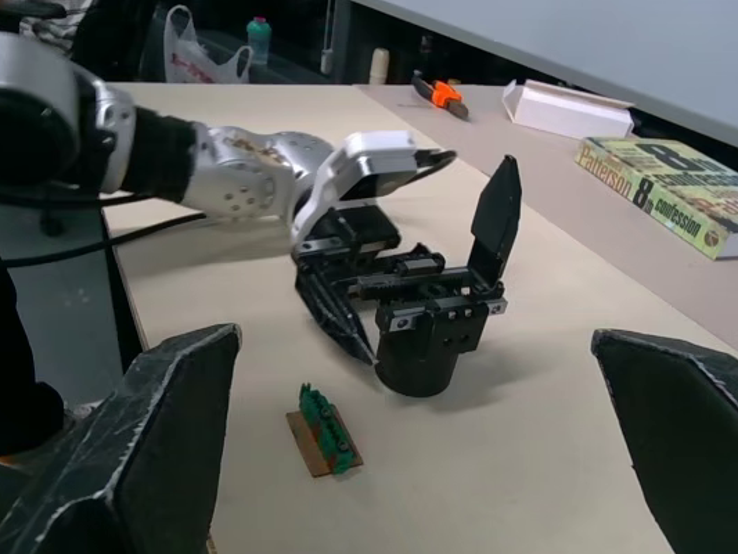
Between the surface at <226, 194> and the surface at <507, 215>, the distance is 192 mm.
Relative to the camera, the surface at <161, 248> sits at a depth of 388 mm.
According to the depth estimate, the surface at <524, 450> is 278 mm from the camera.
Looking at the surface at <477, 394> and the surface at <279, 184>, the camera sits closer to the surface at <477, 394>.
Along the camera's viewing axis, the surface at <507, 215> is 263 mm out.
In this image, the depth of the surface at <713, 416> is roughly 69 mm.
